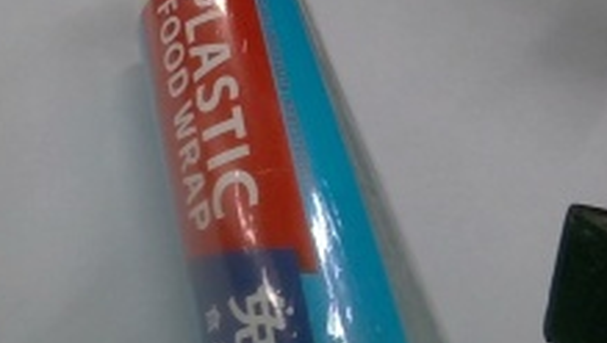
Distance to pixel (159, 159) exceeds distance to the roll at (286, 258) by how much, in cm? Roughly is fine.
Around 7 centimeters.
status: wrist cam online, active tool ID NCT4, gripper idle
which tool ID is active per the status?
Tool ID NCT4
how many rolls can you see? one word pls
One
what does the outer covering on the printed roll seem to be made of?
It looks like thin, shiny plastic.
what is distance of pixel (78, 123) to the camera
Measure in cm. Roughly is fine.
Around 20 centimeters.
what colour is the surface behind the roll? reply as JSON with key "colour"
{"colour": "grey"}
